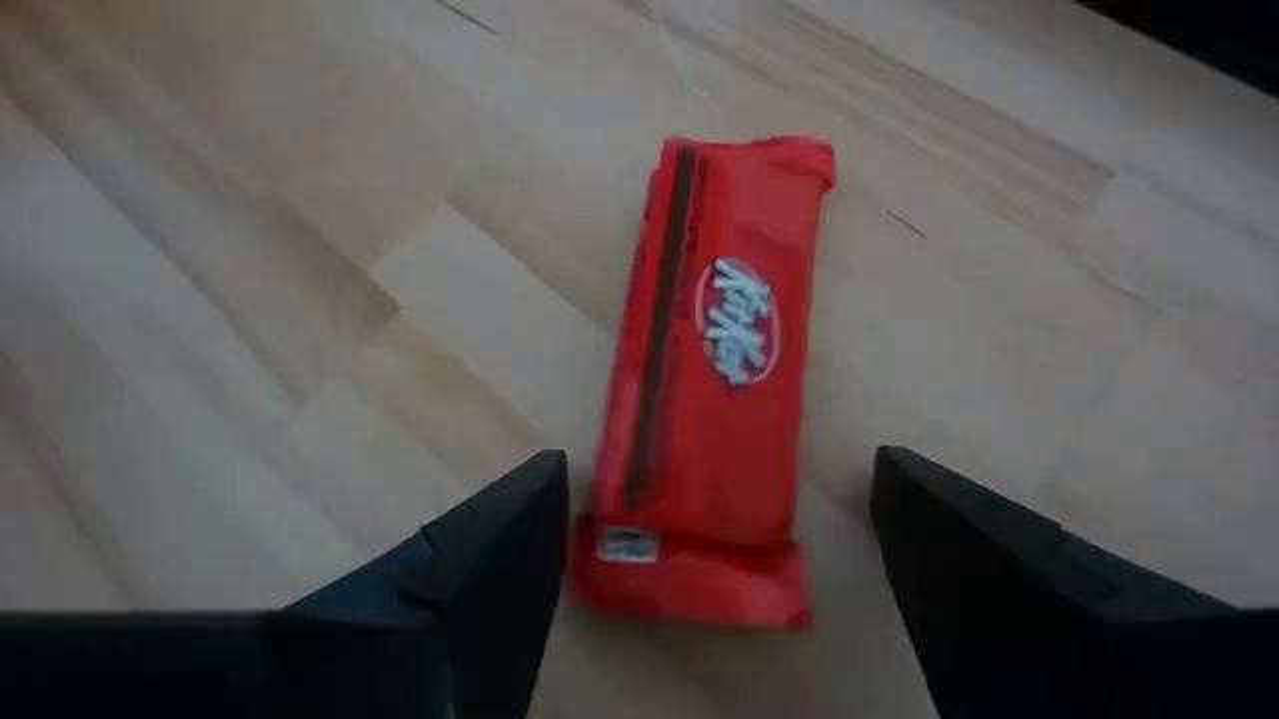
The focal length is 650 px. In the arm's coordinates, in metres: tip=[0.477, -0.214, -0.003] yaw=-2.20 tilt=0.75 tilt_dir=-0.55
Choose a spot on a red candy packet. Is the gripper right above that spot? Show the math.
Red candy packet: pixel (686, 550)
Spot straight below the gripper: (706, 473)
Gap right in the picture ≈ -0.003 m
Gap up in the picture ≈ -0.013 m
Picture right, in the arm's axes = (cos(yaw), sin(yaw)) = (cos(-2.20), sin(-2.20)) = (-0.589, -0.808)
Picture up, in the arm's axes = (-sin(yaw), cos(yaw)) = (0.808, -0.589)
Move = gap right * picture right + gap up * picture up = -0.003 * (-0.589, -0.808) + (-0.013) * (0.808, -0.589) = (-0.009, 0.010) m
Goal = tip + move = (0.477, -0.214) + (-0.009, 0.010) = (0.468, -0.204) m
Length of the move = sqrt((-0.009)^2 + 0.010^2) = 0.013 m
Lined up (within 0.02 m)? 0.013 < 0.02, so yes
